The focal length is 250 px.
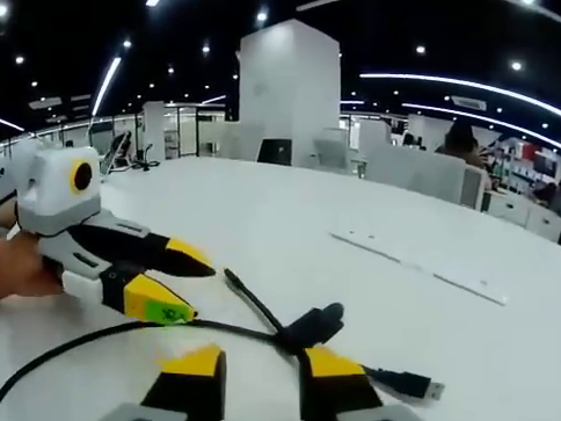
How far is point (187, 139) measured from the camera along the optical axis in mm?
5541

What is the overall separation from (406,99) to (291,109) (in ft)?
13.613

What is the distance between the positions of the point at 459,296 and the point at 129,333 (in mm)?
357

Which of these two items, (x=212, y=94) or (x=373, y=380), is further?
(x=212, y=94)

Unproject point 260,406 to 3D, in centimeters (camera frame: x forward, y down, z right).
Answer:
(11.6, 12.2, -1.0)

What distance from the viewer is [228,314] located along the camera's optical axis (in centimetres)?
20.1

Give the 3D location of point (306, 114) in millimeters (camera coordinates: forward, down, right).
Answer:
(2849, -1195, 336)

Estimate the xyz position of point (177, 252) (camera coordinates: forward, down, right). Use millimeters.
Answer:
(191, 35, -87)

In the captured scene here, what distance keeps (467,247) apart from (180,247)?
0.479m

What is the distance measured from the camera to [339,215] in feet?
1.644

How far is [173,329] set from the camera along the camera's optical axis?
0.173 m

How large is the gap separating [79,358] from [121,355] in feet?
0.133

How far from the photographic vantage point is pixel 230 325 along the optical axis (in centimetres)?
17.8

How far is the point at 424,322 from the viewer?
0.620ft

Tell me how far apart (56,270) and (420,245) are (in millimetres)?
474

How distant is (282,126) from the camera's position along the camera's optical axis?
9.321ft

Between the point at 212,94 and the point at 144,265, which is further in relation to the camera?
the point at 212,94

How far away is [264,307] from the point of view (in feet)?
0.650

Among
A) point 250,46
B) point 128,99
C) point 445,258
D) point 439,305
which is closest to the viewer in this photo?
point 439,305

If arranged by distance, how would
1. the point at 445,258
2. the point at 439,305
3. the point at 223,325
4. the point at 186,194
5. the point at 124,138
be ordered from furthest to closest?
the point at 124,138
the point at 186,194
the point at 445,258
the point at 439,305
the point at 223,325

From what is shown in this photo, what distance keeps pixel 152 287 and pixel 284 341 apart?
0.343 ft

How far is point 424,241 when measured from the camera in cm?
38.0

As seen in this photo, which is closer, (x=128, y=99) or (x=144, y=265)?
(x=144, y=265)
